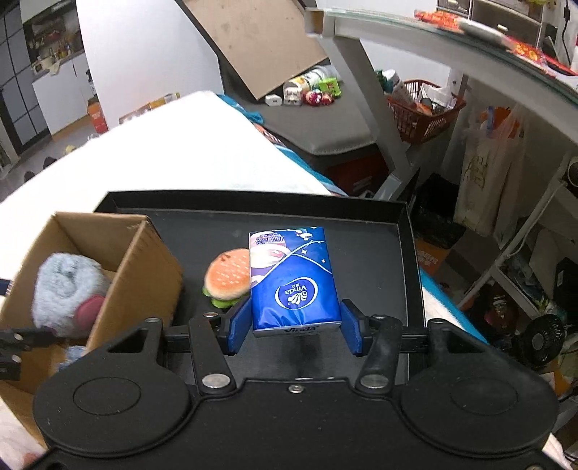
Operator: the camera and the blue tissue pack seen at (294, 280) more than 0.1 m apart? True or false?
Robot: True.
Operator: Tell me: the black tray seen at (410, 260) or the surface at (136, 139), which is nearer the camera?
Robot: The black tray seen at (410, 260) is closer to the camera.
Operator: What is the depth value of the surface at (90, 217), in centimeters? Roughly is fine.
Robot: The camera is 20 cm from the surface at (90, 217).
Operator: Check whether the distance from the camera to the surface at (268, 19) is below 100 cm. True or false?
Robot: True.
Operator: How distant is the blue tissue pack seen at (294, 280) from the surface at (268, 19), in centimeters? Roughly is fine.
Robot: ~81 cm
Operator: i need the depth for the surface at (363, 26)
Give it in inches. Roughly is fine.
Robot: Roughly 8 in from the viewpoint.
